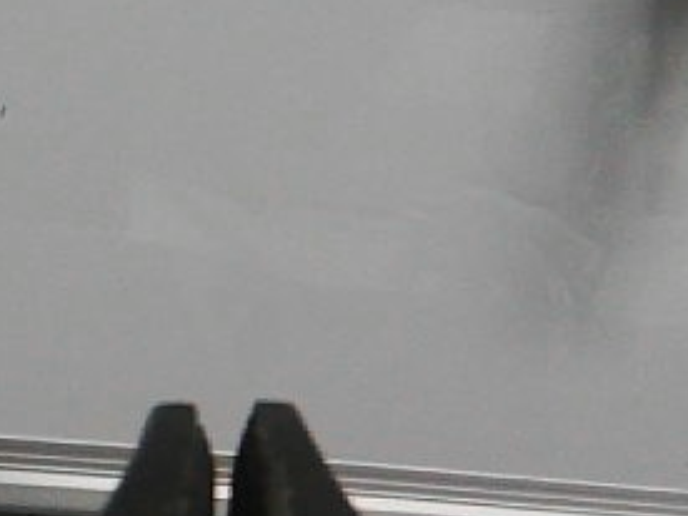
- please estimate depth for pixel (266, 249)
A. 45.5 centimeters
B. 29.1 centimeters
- B.
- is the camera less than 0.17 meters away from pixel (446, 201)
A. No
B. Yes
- A.
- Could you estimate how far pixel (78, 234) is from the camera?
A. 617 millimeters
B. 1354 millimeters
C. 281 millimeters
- C.
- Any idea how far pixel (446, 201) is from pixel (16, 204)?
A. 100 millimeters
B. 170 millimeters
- A.
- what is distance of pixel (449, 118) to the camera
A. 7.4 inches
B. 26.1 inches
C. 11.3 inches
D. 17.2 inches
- C.
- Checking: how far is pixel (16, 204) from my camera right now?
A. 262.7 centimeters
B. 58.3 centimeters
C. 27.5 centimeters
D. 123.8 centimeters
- C.
